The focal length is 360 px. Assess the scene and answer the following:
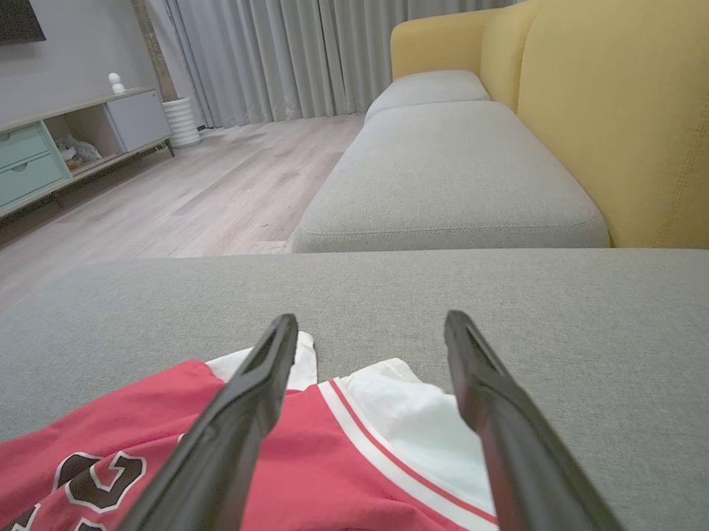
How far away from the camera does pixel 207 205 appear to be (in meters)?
1.902

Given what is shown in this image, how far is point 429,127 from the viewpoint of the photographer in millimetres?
1111

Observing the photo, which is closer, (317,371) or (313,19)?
(317,371)

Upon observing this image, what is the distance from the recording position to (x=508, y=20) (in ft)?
5.400

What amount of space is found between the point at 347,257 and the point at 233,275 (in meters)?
0.152

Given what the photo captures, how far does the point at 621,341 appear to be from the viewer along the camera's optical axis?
11.49 inches

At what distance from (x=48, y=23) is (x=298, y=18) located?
186.1 centimetres

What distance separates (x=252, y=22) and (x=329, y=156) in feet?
6.366

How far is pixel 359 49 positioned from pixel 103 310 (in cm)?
357.5

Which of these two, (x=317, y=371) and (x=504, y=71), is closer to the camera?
(x=317, y=371)

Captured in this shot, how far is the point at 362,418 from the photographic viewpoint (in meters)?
0.244

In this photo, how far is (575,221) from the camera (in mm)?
585

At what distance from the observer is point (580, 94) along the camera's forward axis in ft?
2.597

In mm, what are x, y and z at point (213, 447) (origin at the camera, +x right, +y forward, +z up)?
(-26, 64, -33)

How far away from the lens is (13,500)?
21.6 centimetres

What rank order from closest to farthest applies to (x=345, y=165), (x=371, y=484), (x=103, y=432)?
(x=371, y=484)
(x=103, y=432)
(x=345, y=165)

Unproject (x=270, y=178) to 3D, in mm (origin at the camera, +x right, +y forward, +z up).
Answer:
(-480, 2149, 495)
